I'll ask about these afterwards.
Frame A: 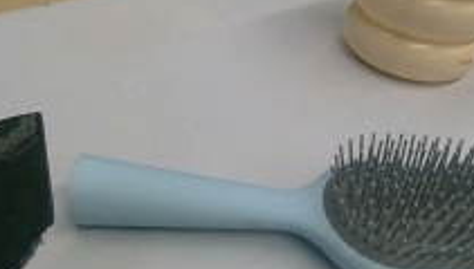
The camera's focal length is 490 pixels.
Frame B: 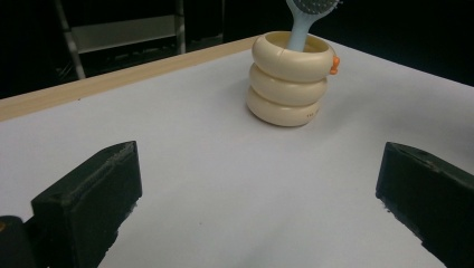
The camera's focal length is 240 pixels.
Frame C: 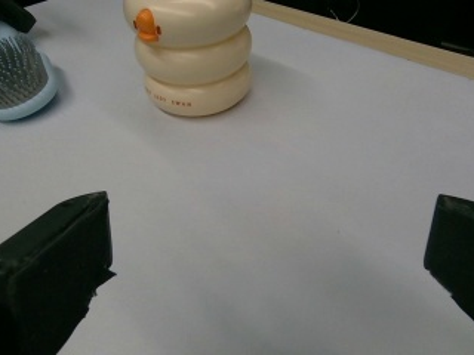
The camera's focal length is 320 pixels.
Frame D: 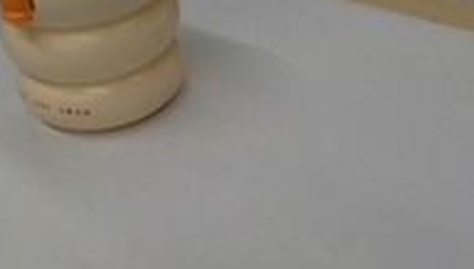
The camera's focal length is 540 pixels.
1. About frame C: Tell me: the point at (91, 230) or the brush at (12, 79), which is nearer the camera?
The point at (91, 230).
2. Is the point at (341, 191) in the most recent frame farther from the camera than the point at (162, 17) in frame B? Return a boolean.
False
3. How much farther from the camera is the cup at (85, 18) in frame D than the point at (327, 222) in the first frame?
46 millimeters.
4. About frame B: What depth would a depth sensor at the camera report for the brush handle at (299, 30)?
290 millimeters.
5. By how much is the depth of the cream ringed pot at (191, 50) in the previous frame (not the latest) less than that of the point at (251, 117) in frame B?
92 millimeters.
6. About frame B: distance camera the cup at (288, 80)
284 millimeters.
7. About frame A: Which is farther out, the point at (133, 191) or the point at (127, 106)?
The point at (127, 106).
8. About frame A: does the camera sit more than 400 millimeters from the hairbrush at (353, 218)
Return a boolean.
False
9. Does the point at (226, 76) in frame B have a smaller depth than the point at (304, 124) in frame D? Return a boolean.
False
